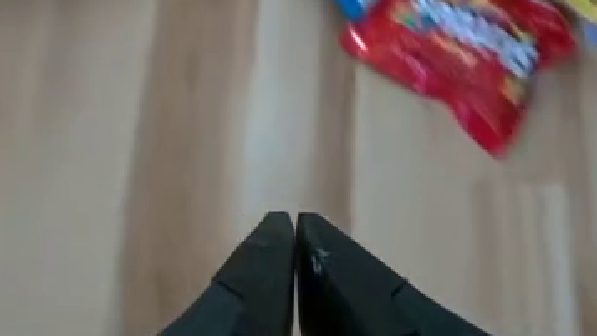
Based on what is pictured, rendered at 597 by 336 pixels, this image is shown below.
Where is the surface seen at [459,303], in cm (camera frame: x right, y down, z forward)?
(6.0, 5.1, 21.3)

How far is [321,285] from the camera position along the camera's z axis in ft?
0.264

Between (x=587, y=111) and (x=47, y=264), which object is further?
(x=587, y=111)

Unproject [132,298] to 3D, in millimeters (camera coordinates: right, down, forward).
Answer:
(-61, 48, 195)

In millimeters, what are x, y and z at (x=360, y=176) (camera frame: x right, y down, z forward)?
(24, 3, 220)

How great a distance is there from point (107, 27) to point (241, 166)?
83 mm

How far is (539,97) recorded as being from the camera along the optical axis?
24.1 centimetres

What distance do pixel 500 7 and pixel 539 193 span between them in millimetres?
78

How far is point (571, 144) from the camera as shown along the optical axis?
0.778ft

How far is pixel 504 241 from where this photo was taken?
22.2 centimetres

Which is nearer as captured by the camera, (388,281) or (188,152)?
(388,281)

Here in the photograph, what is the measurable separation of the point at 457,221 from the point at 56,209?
15.6cm

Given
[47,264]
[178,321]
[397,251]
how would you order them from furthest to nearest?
[397,251]
[47,264]
[178,321]

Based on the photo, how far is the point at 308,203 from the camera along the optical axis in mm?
214

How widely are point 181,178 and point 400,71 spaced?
101mm

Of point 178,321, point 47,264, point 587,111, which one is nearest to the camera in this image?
point 178,321

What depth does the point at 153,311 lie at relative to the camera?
19.5cm

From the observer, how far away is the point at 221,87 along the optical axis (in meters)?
0.222

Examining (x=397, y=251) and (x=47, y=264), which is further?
(x=397, y=251)

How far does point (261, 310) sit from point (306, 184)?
15.0 centimetres

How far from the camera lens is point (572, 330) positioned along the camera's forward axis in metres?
0.216

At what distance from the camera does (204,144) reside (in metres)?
0.214

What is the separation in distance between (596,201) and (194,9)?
0.605ft
